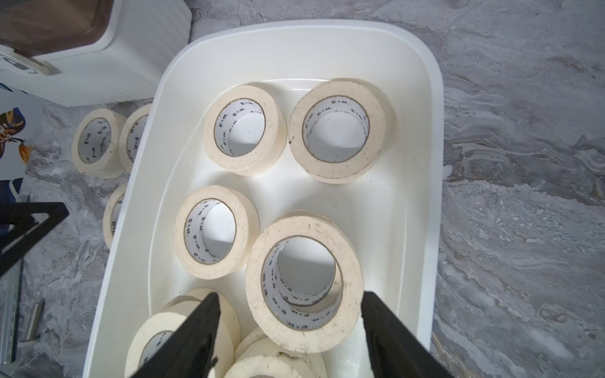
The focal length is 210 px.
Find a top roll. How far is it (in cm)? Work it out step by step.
Position in the image: (95, 158)
Opposite edges: (97, 176), (99, 109)
Size in the image = sqrt((99 - 97)^2 + (176 - 109)^2) = 67 px
Physical size ≈ 12.3 cm
Depth = focal length * physical size / size in the image = 210 * 12.3 / 67 = 38.6 cm
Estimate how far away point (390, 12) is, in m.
0.31
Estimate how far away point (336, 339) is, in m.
0.19
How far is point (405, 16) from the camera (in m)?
0.30
